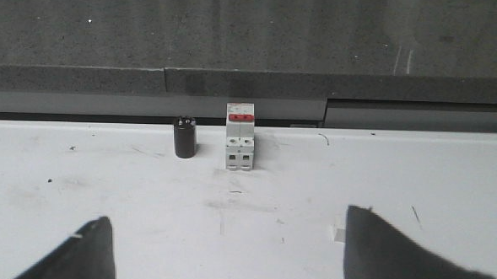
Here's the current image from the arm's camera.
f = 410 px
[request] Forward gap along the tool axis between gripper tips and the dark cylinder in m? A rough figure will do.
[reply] Around 0.41 m to go.
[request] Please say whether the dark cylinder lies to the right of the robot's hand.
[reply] No.
